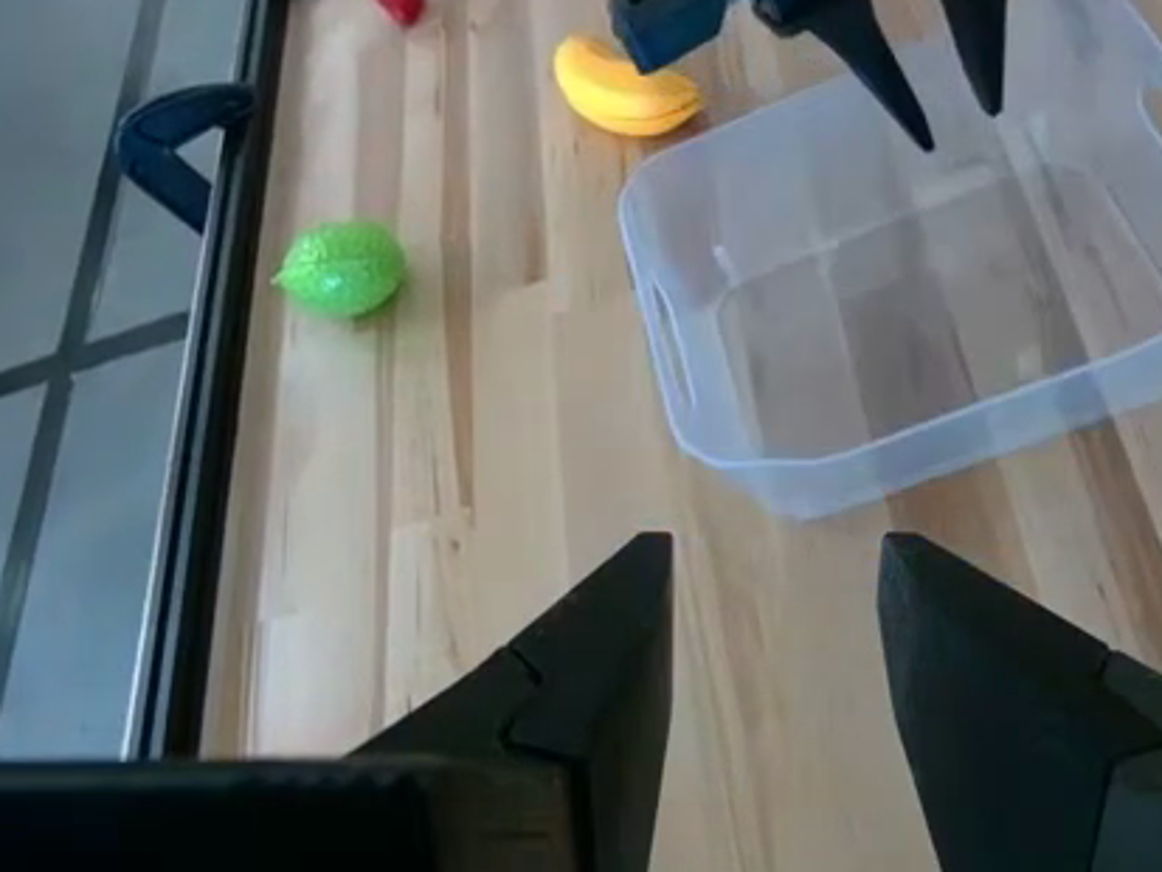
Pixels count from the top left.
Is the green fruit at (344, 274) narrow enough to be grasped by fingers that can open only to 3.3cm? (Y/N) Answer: N
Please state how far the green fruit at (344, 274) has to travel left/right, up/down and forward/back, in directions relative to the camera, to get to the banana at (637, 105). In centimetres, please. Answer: 14.3cm right, then 8.6cm up, then 1.0cm forward
